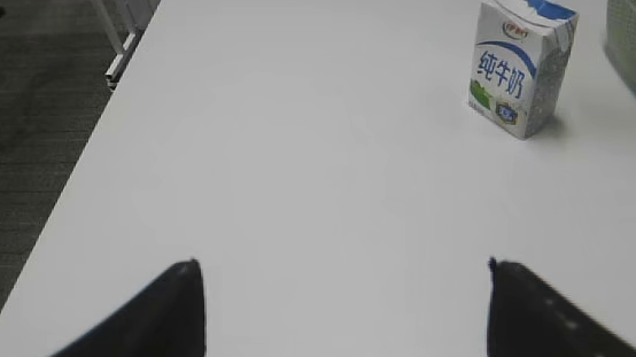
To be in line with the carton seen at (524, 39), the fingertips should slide 13.2 cm right.
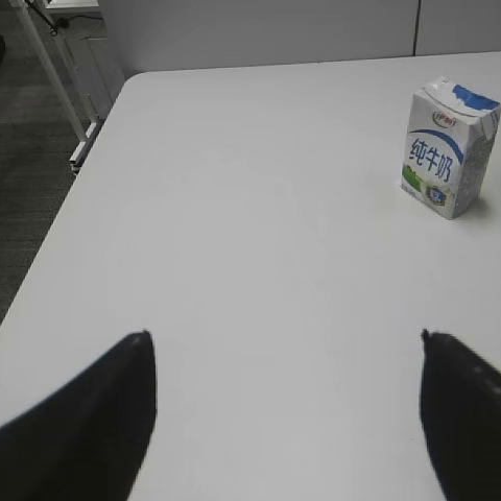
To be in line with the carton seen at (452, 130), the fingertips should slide 13.4 cm right.
